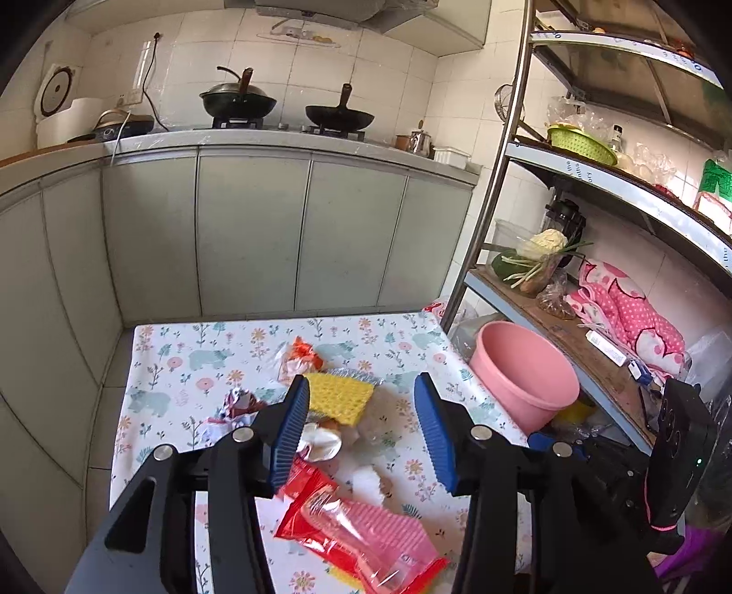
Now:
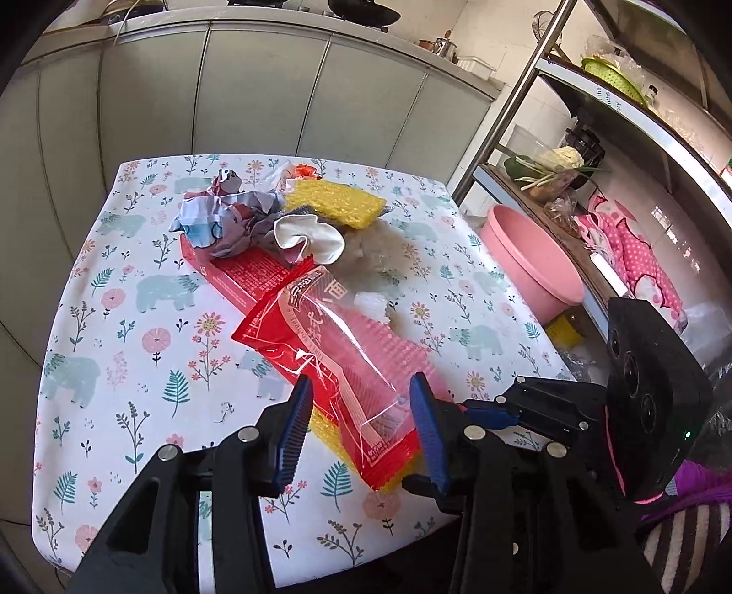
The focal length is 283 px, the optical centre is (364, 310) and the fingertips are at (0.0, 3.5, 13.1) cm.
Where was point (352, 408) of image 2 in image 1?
[369, 576]
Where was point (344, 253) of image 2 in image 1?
[343, 443]
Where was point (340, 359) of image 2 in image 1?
[355, 543]
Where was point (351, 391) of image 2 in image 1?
[366, 566]
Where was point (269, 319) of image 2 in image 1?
[297, 523]
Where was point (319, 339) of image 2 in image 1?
[337, 532]
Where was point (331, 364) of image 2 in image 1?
[349, 547]
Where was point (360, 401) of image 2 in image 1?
[374, 571]
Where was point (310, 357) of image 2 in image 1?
[334, 543]
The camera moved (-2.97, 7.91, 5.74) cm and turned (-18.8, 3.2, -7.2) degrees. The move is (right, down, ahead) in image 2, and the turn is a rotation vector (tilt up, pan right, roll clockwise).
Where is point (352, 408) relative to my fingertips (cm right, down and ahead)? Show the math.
Match in image 1: (369, 576)
Lens distortion: too large to triangulate
Depth ~ 13.6 cm
Right of the camera ~ -0.6 cm
Down from the camera ~ 4.9 cm
Offset = (right, down, depth) - fingertips = (-0.6, 4.9, 13.6) - (0.0, 3.5, 13.1) = (-0.6, 1.4, 0.5) cm
Between the fingers? maybe
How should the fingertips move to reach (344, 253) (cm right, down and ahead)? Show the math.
Match in image 1: (343, 443)
Lens distortion: too large to triangulate
Depth ~ 22.2 cm
Right of the camera = (x - centre x) * depth / focal length = (344 - 364) * 22.2 / 283 = -1.6 cm
Down from the camera = (y - centre y) * depth / focal length = (253 - 310) * 22.2 / 283 = -4.5 cm
Offset = (right, down, depth) - fingertips = (-1.6, -4.5, 22.2) - (0.0, 3.5, 13.1) = (-1.6, -8.0, 9.1) cm
Between the fingers? no
